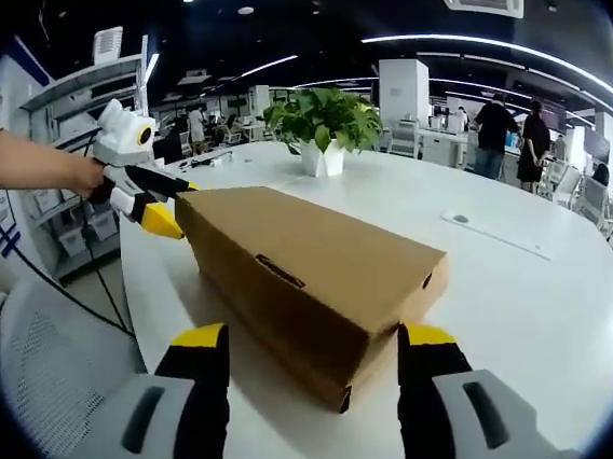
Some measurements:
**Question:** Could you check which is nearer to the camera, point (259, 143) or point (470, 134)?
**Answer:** Out of point (259, 143) and point (470, 134), closest to the camera is point (259, 143).

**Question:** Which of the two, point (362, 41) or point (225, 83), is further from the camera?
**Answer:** Of point (362, 41) and point (225, 83), the camera is farther from point (225, 83).

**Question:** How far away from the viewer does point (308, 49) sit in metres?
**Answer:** Point (308, 49) sits 3.96 metres from the camera.

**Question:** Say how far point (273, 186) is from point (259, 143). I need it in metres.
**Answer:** The actual distance between point (273, 186) and point (259, 143) is close to 1.15 metres.

